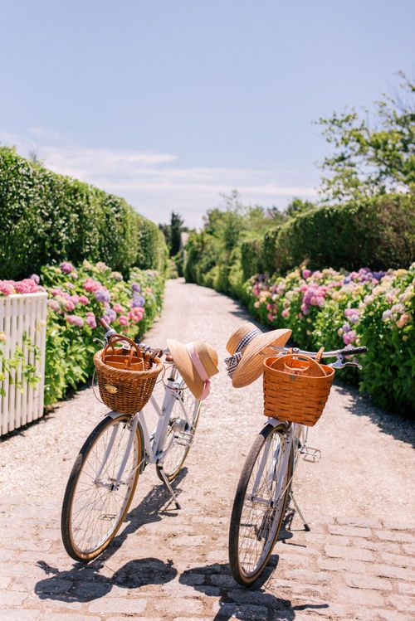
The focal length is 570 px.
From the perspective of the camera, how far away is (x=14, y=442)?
5.11 meters

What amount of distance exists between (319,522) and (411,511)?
754mm

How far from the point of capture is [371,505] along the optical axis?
13.6ft

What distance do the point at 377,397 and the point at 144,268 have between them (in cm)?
1150

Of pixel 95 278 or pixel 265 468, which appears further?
pixel 95 278

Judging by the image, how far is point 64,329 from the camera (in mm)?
6273

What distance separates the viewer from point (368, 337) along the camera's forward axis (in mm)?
6715

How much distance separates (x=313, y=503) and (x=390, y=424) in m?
2.39

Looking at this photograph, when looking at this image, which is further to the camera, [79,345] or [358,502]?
[79,345]

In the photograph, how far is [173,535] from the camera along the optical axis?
3545 mm

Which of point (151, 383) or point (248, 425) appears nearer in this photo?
point (151, 383)

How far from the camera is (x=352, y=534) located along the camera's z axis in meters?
3.65

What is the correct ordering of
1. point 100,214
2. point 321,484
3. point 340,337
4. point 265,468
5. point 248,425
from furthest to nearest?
point 100,214
point 340,337
point 248,425
point 321,484
point 265,468

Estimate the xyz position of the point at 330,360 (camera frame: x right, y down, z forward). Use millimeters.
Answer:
(1808, 731, 8391)

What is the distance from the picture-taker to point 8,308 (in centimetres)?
498

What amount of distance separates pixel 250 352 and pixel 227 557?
118 cm

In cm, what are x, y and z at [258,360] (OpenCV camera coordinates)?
(30, 29, 332)

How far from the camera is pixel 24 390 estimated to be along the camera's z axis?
17.2 feet

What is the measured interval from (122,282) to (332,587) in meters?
7.57

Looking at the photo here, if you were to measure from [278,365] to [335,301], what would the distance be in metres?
5.87

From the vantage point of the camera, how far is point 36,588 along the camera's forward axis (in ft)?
9.40

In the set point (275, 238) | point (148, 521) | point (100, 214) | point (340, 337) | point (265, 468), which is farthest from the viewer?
point (275, 238)

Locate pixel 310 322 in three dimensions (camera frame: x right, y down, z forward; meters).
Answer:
(1.82, 0.22, 10.15)
